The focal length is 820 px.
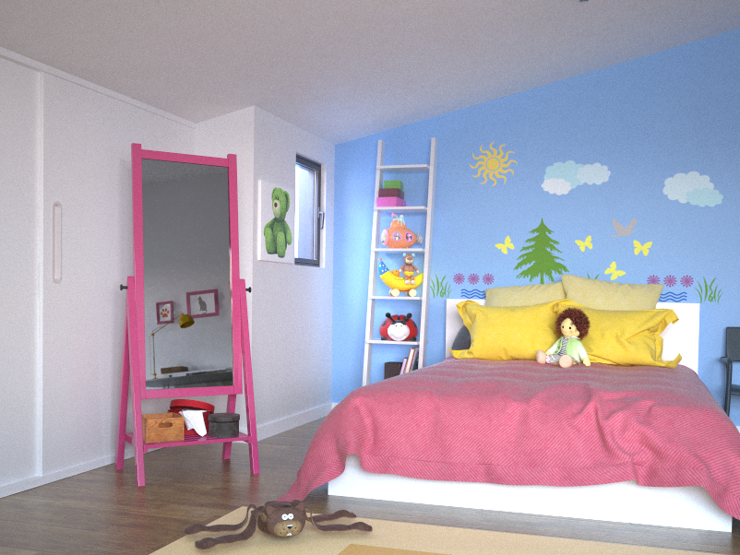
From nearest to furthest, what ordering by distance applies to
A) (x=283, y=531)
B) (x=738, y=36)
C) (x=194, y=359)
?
(x=283, y=531) < (x=194, y=359) < (x=738, y=36)

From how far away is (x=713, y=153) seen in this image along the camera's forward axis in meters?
4.87

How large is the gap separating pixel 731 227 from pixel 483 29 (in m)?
1.99

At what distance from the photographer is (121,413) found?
146 inches

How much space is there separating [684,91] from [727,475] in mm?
2917

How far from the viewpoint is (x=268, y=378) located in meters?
4.69

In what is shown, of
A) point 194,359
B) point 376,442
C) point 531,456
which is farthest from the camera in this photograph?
point 194,359

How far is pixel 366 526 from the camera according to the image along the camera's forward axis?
8.94 feet

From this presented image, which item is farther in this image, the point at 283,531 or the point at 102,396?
the point at 102,396

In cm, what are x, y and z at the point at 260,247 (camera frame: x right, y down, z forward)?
(-60, -16, 454)

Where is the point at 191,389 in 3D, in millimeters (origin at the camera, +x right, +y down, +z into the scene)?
(-811, 511, 3720)

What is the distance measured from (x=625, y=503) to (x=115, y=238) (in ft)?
8.47

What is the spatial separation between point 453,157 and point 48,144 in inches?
105

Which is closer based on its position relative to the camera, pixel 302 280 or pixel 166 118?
pixel 166 118

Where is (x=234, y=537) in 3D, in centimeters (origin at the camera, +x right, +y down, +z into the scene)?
(-43, 84, 259)

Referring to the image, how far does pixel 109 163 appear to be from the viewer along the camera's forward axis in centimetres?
390

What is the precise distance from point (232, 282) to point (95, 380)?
773 millimetres

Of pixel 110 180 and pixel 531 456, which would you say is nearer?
pixel 531 456

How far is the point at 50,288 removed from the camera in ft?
11.5

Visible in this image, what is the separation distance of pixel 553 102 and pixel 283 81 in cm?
186

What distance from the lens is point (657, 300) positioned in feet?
15.6

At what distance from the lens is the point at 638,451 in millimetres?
2892

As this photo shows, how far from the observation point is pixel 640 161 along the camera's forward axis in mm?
5004
